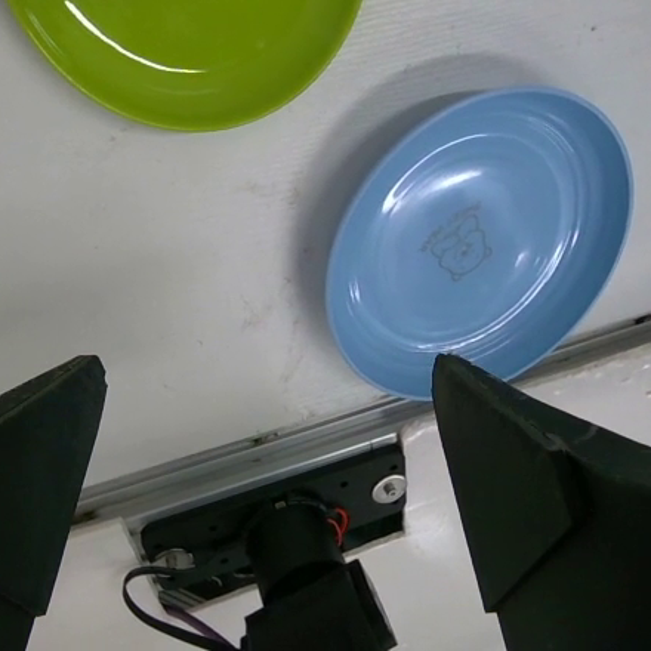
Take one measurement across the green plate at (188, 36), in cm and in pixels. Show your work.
True span ≈ 13.0 cm
Edge pixels: (31, 35), (345, 35)
Span in pixels = 345 − 31 = 314 px
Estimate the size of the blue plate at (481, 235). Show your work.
True span ≈ 19.3 cm
Edge pixels: (353, 368), (604, 117)
Span in pixels = √((604 − 353)² + (368 − 117)²) = 355 px
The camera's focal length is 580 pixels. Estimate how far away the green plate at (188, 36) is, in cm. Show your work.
Distance = focal length × true span / span in pixels = 580 × 13.0 / 314 = 24.0 cm
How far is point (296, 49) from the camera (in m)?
0.258
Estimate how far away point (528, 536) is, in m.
0.090
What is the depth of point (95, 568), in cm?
40.0
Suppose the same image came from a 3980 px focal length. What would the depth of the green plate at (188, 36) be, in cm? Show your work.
Distance = focal length × true span / span in pixels = 3980 × 13.0 / 314 = 164.8 cm
